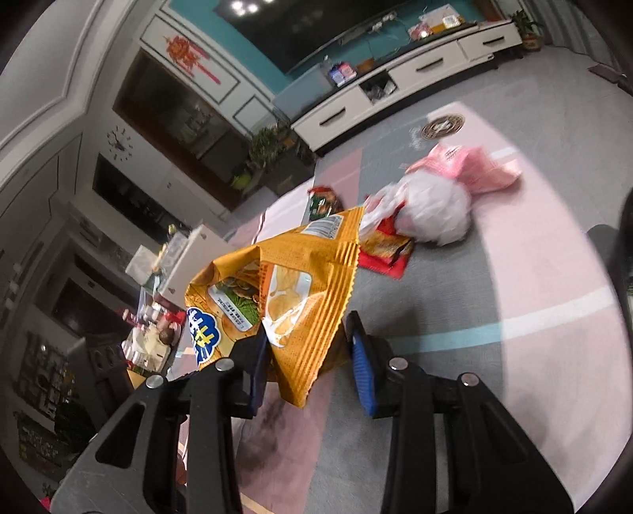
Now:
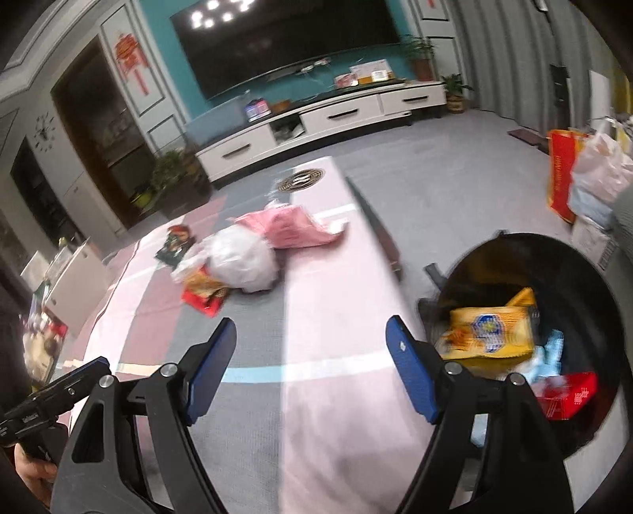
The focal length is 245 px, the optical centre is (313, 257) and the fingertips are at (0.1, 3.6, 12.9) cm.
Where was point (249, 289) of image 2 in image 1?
[443, 240]
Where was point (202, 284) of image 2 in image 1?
[379, 243]
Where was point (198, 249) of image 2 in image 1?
[376, 202]
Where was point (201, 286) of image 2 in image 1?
[380, 245]
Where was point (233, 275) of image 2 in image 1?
[433, 225]
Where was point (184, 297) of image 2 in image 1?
[359, 260]
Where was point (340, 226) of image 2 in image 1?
[517, 168]
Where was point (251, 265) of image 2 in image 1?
[452, 211]
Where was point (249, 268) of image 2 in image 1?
[450, 215]
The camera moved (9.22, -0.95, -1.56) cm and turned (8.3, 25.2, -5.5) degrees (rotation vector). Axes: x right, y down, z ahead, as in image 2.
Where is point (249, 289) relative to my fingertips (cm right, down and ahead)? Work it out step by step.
Match in image 1: (443, 240)
Lens distortion: too large to triangulate
Depth ~ 25.2 cm
Right of the camera ~ -6.8 cm
Down from the camera ~ 3.4 cm
From the fingertips = (right, down, depth) - fingertips = (-6.8, 3.4, 25.2) - (0.1, 3.6, 12.9) = (-6.9, -0.2, 12.3) cm
Is that point where the fingertips would close? no
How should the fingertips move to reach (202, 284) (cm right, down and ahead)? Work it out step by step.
Match in image 1: (379, 243)
Lens distortion: too large to triangulate
Depth ~ 27.4 cm
Right of the camera ~ -13.4 cm
Down from the camera ~ 3.3 cm
From the fingertips = (right, down, depth) - fingertips = (-13.4, 3.3, 27.4) - (0.1, 3.6, 12.9) = (-13.5, -0.3, 14.5) cm
Is that point where the fingertips would close? no
